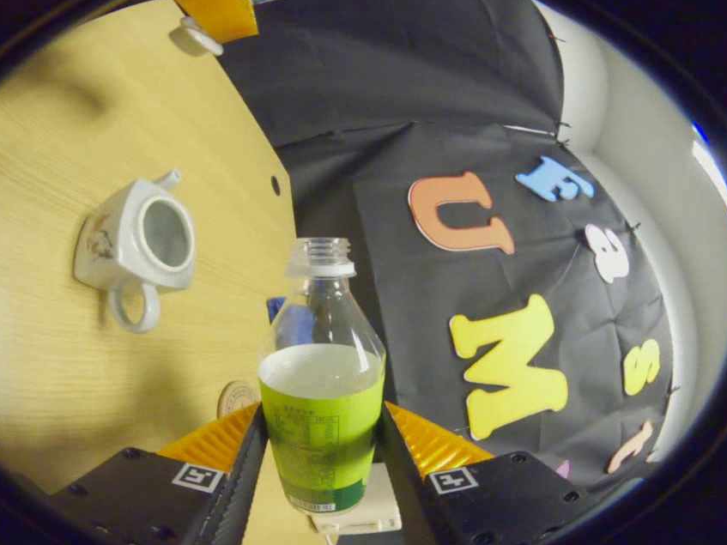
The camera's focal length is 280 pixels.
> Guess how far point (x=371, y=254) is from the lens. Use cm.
Roughly 69.9 cm.
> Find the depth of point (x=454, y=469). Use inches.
Around 2.5 in.
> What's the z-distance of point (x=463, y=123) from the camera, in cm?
That's 97.7 cm.
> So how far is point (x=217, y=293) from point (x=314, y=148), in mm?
It comes to 819 mm.
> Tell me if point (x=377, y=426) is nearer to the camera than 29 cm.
yep
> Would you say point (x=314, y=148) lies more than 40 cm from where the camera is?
yep
